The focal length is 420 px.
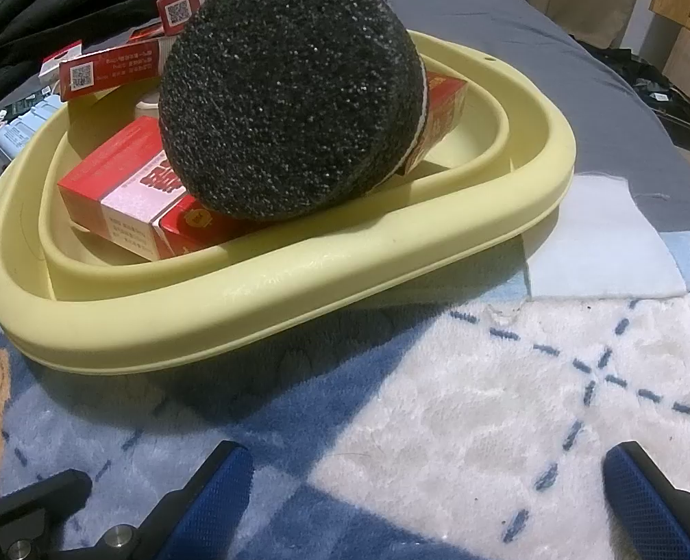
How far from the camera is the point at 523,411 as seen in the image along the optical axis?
0.113m

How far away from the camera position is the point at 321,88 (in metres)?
0.085

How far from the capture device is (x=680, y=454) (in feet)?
0.309

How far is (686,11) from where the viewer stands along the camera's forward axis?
1052 millimetres

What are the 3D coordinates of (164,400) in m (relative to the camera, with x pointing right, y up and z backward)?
(-0.059, -0.035, -0.122)

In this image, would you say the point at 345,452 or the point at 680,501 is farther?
the point at 345,452

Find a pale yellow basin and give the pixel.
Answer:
(261, 303)

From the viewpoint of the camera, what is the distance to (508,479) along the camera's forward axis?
0.101 meters

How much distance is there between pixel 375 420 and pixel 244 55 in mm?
101

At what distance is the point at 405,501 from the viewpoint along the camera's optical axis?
0.101m

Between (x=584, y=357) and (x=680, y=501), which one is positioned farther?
(x=584, y=357)

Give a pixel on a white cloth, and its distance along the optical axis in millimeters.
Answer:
(597, 248), 152 millimeters

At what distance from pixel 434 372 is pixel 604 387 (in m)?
0.057

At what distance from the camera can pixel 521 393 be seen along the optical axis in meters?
0.117

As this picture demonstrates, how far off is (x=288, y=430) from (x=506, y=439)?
0.064m

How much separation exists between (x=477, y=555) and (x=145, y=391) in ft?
0.365

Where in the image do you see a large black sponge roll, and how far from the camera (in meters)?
[288, 91], 0.087 meters

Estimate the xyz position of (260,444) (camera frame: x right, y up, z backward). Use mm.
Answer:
(-26, -47, -116)

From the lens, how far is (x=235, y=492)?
3.87 inches

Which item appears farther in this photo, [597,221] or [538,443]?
[597,221]
